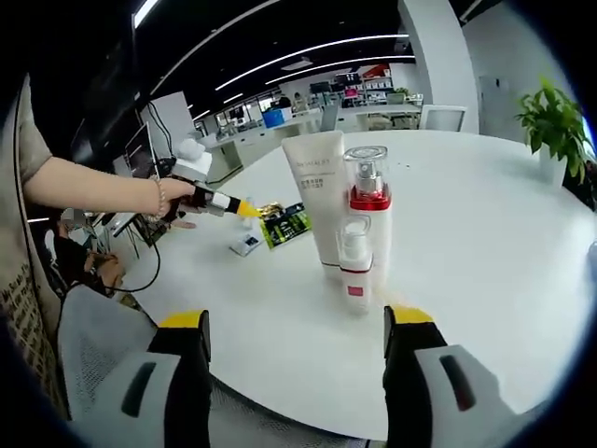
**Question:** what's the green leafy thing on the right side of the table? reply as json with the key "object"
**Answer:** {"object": "potted plant"}

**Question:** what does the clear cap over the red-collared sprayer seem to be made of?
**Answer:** clear plastic

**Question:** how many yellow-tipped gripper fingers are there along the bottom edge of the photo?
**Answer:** two of them

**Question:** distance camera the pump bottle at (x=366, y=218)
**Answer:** About 15.1 centimeters

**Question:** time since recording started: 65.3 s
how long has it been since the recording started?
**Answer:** it's been 65.3 s since the recording started.

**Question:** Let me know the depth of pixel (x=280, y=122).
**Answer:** About 258.8 centimeters

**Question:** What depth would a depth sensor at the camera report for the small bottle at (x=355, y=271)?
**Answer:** About 15.9 centimeters

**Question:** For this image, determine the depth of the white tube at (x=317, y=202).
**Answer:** About 19.4 centimeters

